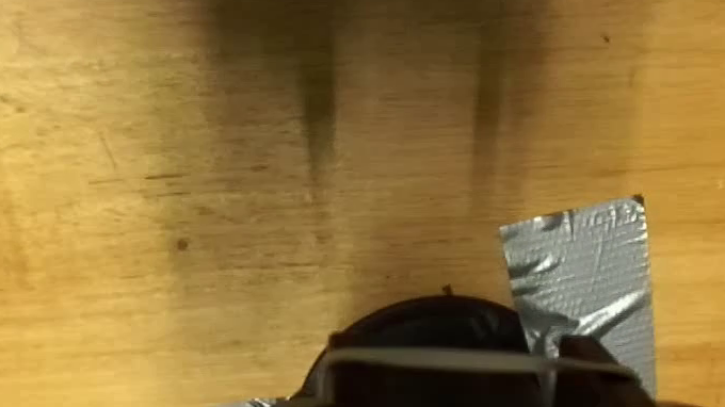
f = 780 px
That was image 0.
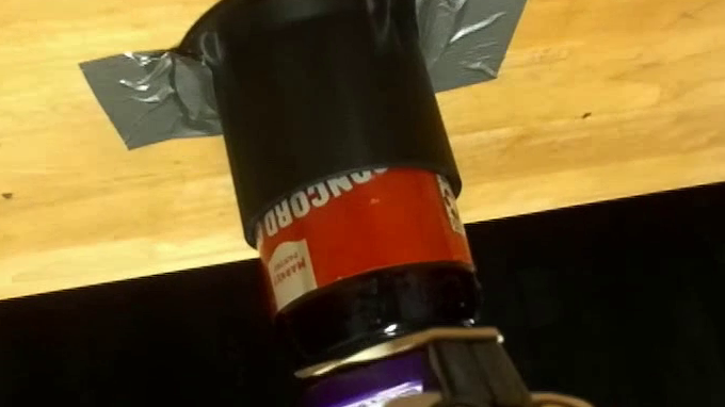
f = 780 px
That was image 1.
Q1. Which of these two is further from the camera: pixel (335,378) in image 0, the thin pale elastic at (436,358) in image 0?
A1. The thin pale elastic at (436,358) in image 0 is the farther one.

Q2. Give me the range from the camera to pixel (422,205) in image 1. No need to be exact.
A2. 25 centimetres or so.

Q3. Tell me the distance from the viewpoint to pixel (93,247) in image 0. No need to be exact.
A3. About 26 centimetres.

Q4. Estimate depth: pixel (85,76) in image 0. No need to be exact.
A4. It's about 24 centimetres away.

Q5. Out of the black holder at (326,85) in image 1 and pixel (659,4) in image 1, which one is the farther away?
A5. Pixel (659,4) in image 1 is more distant.

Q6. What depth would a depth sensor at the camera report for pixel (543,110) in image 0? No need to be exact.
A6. That's 25 centimetres.

